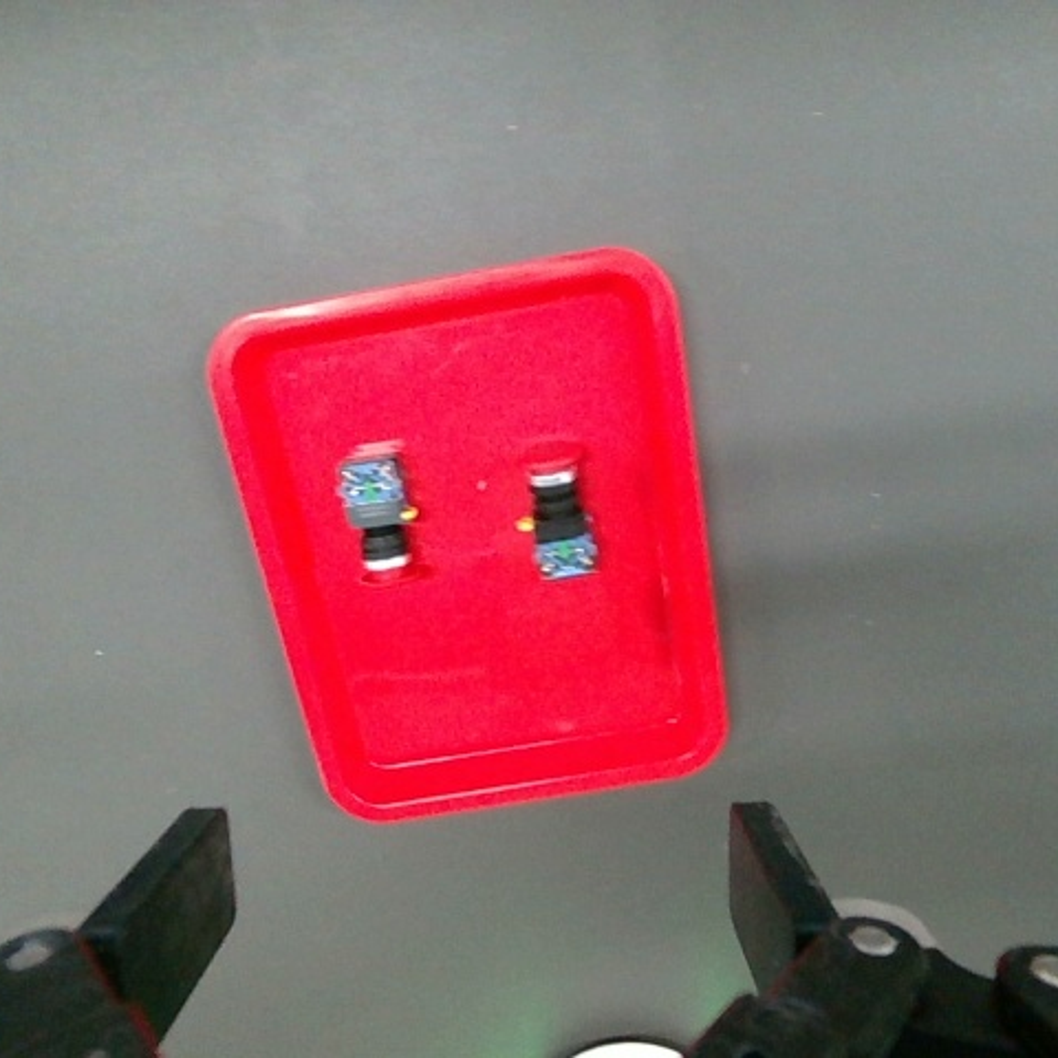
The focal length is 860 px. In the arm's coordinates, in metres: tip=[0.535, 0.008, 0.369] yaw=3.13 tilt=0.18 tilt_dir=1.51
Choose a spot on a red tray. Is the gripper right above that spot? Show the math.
Red tray: pixel (675, 439)
Spot straight below the gripper: (525, 479)
Offset right in the picture: about 0.088 m
Offset up in the picture: about 0.027 m
Picture right, in the arm's axes = (cos(yaw), sin(yaw)) = (cos(3.13), sin(3.13)) = (-1.000, 0.012)
Picture up, in the arm's axes = (-sin(yaw), cos(yaw)) = (-0.012, -1.000)
Move = offset right * picture right + offset up * picture up = 0.088 * (-1.000, 0.012) + 0.027 * (-0.012, -1.000) = (-0.088, -0.026) m
Goal = tip + move = (0.535, 0.008) + (-0.088, -0.026) = (0.447, -0.018) m
Distance to move = sqrt((-0.088)^2 + (-0.026)^2) = 0.092 m
Lined up (within 0.02 m)? 0.092 >= 0.02, so no
